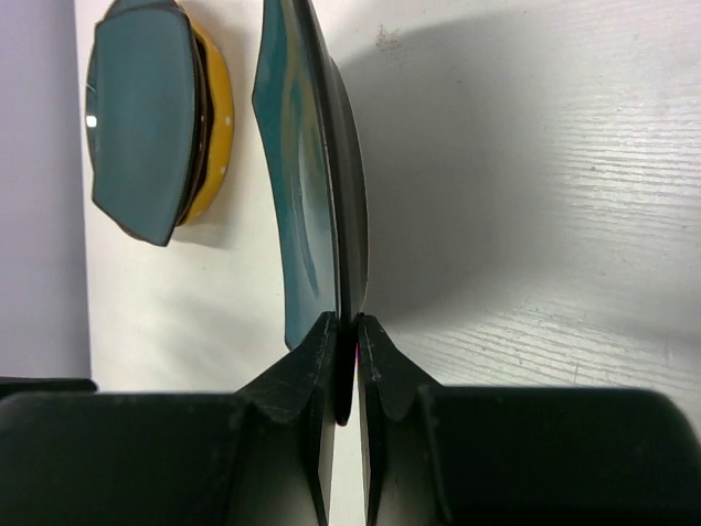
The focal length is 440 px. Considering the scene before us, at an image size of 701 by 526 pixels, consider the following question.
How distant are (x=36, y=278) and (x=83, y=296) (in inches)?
2.58

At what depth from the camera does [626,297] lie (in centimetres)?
18.3

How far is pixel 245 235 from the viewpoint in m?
0.35

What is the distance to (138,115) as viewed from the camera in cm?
35.7

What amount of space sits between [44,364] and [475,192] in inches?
26.33

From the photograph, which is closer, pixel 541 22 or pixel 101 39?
pixel 541 22

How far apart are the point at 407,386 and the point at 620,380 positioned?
151 millimetres

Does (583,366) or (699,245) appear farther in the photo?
(583,366)

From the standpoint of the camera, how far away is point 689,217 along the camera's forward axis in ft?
0.55

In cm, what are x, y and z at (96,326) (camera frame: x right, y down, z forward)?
(-34.3, 8.7, 58.1)

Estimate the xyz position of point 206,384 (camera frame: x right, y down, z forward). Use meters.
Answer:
(-0.136, 0.115, 0.409)

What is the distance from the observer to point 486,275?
0.22 metres

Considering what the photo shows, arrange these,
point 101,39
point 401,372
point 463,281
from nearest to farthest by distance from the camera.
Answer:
1. point 401,372
2. point 463,281
3. point 101,39

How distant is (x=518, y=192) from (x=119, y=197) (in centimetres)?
34.2

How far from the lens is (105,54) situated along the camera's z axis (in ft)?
1.24

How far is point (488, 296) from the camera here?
22.2 cm

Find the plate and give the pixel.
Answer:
[326,186]

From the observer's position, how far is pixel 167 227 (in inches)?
12.92
